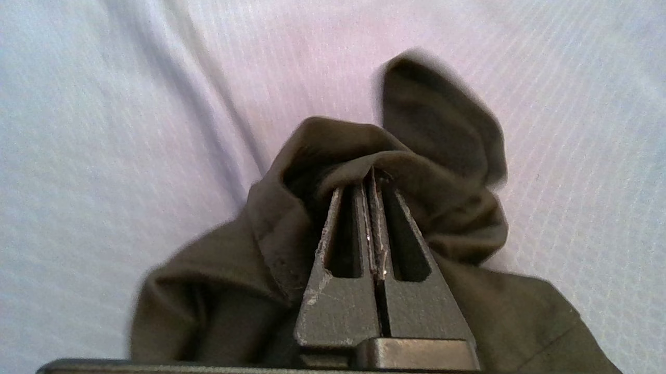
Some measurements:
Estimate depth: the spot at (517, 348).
around 0.130 meters
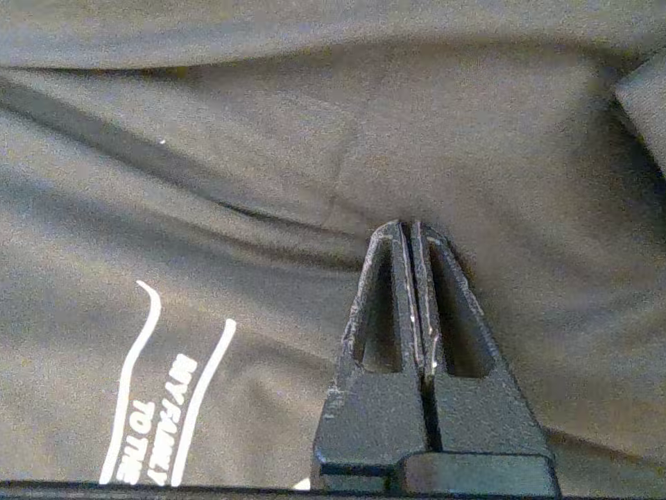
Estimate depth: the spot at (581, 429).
around 0.107 meters
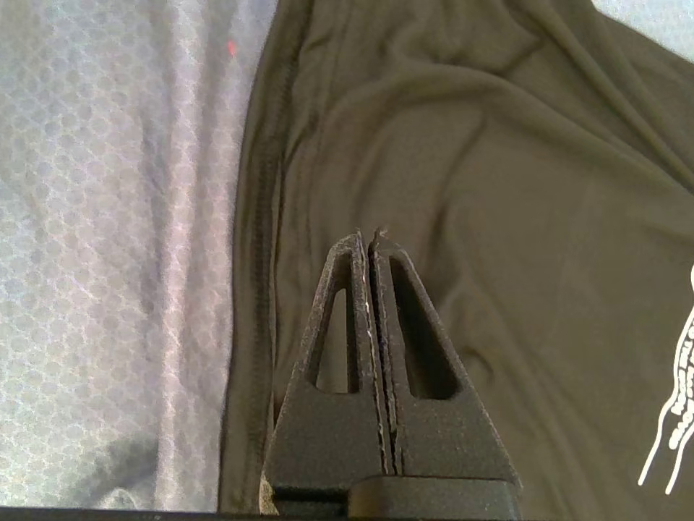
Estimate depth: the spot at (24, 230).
around 0.180 meters
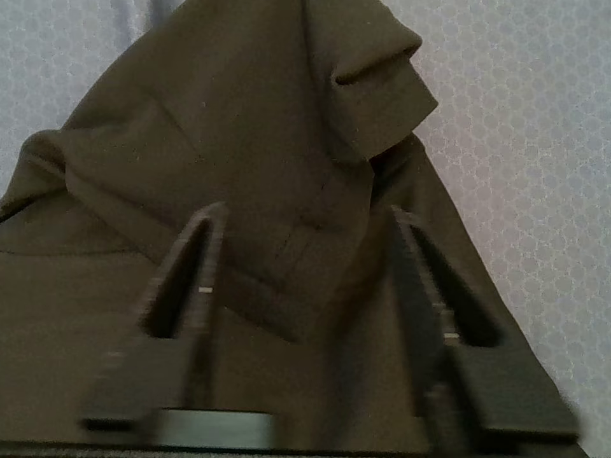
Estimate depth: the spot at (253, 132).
around 0.133 meters
